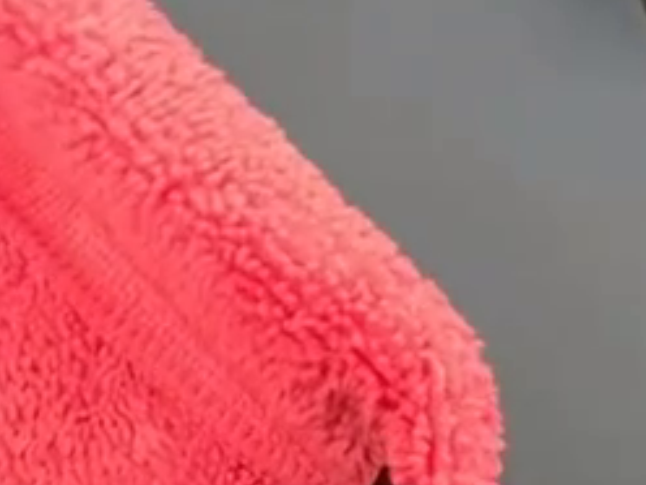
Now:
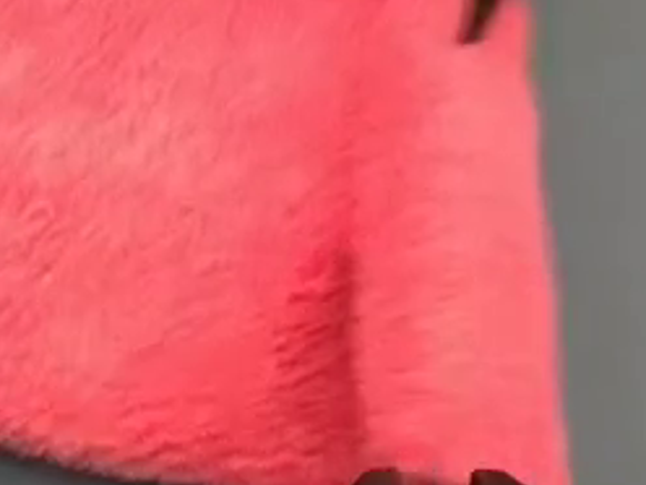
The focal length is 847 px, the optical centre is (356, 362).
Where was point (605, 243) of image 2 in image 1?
hidden
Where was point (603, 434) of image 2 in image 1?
out of view
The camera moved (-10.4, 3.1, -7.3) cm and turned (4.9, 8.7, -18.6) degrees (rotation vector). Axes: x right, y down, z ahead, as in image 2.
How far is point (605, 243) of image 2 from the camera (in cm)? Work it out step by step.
Match in image 1: hidden, so can't triangulate
Estimated depth ≈ 21.9 cm
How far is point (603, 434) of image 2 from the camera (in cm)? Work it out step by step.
Match in image 1: out of view, so can't triangulate
Estimated depth ≈ 19.3 cm
